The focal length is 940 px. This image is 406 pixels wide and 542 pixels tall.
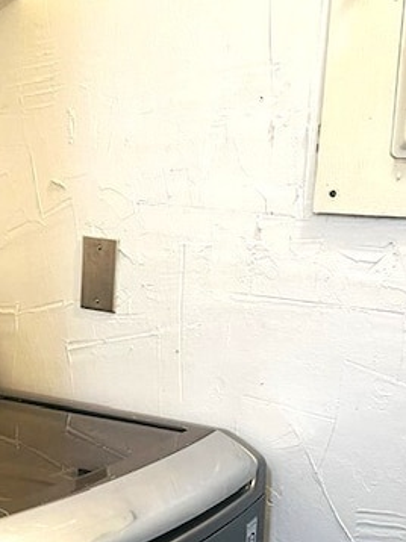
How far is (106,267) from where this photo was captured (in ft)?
4.70

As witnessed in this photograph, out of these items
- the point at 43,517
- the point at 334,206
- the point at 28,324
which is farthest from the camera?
the point at 28,324

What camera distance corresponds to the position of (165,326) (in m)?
1.39

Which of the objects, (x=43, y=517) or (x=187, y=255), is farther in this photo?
(x=187, y=255)

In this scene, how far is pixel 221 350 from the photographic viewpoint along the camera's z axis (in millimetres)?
1343

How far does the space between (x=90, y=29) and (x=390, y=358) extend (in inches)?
25.8

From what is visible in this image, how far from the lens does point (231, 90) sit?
132 centimetres

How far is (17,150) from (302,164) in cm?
49

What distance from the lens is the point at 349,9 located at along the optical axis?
4.01 ft

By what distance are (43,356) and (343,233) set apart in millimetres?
543

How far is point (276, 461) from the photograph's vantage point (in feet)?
4.29

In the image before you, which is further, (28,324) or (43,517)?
(28,324)

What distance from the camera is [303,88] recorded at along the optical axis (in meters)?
1.27

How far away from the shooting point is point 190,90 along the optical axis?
4.45 ft

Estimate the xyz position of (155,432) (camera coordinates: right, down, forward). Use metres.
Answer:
(-0.07, 0.23, 1.29)

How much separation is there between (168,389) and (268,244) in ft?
0.88

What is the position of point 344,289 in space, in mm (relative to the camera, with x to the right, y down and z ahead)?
(185, 27, 1250)

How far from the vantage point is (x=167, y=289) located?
1.38 metres

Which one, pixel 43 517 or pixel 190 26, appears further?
pixel 190 26

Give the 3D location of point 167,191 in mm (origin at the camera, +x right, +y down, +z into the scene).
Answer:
(-52, -112, 1380)

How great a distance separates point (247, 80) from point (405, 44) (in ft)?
0.73

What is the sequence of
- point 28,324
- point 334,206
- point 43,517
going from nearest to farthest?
point 43,517, point 334,206, point 28,324

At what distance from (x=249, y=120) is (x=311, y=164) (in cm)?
11
